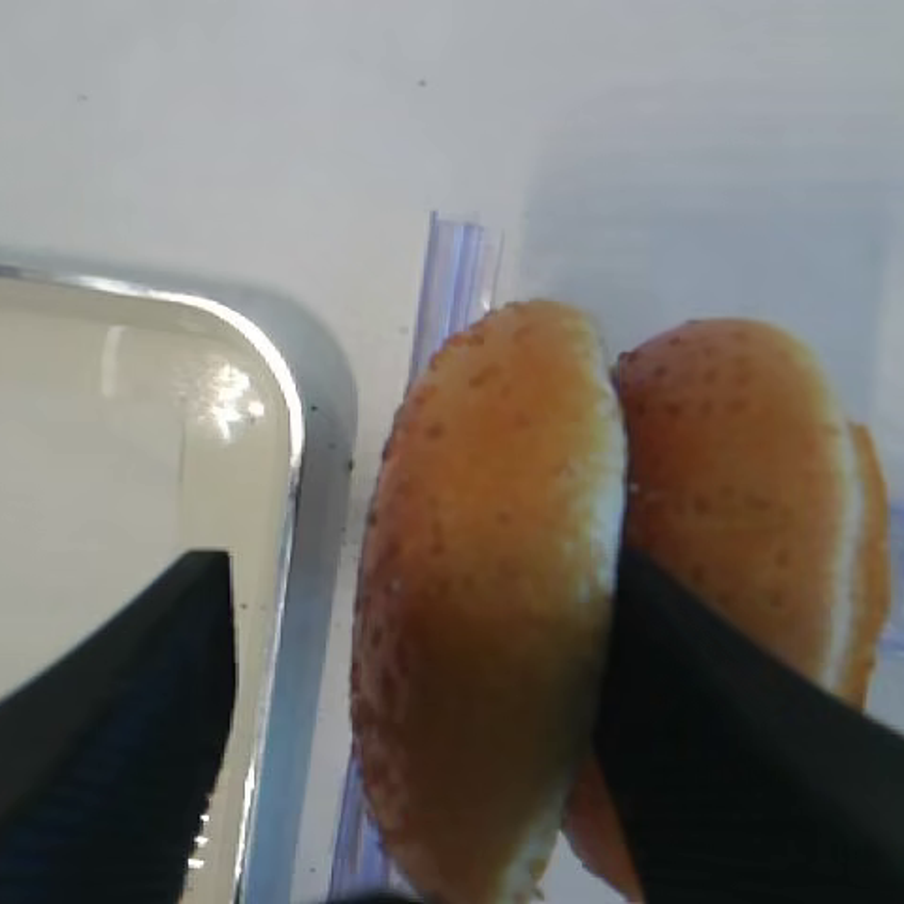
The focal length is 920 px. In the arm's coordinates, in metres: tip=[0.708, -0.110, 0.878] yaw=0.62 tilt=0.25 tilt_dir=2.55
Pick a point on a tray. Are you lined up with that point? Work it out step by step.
Tray: at (42, 432)
Spot straight below the gripper: (410, 611)
Offset right in the picture ≈ -0.095 m
Offset up in the picture ≈ 0.009 m
Picture right, in the arm's axes = (cos(yaw), sin(yaw)) = (cos(0.62), sin(0.62)) = (0.814, 0.581)
Picture up, in the arm's axes = (-sin(yaw), cos(yaw)) = (-0.581, 0.814)
Move = offset right × picture right + offset up × picture up = -0.095 × (0.814, 0.581) + 0.009 × (-0.581, 0.814) = (-0.083, -0.048) m
Target = tip + move = (0.708, -0.110) + (-0.083, -0.048) = (0.625, -0.158) m
Distance to move = √((-0.083)² + (-0.048)²) = 0.096 m
Lined up (within 0.02 m)? 0.096 ≥ 0.02, so no
